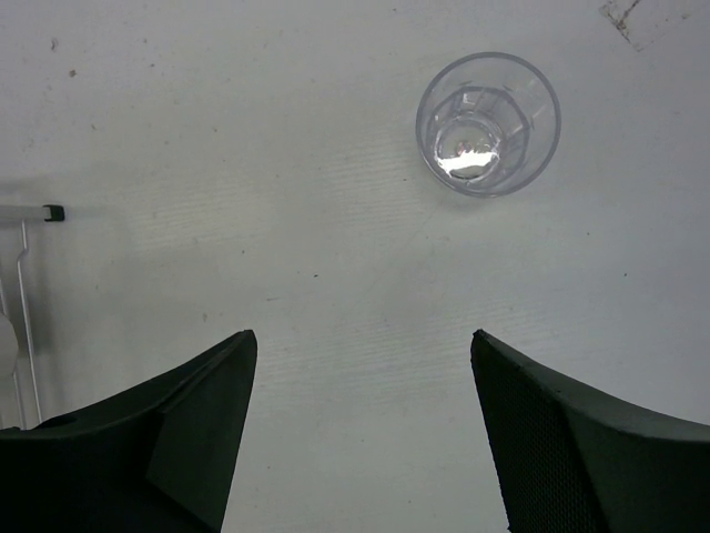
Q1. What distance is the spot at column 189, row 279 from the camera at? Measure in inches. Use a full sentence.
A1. From the viewpoint of this photo, the spot at column 189, row 279 is 14.7 in away.

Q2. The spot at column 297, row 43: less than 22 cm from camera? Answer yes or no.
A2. no

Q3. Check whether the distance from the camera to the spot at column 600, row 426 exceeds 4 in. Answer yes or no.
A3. no

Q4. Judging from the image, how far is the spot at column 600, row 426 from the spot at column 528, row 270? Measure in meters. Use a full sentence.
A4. The distance separating the spot at column 600, row 426 and the spot at column 528, row 270 is roughly 0.297 m.

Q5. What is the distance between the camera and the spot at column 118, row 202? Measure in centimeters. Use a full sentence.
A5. Measured from the camera, the spot at column 118, row 202 is 37.3 cm away.

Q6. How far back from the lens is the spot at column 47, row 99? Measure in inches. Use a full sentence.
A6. From the lens, the spot at column 47, row 99 is about 14.5 in away.

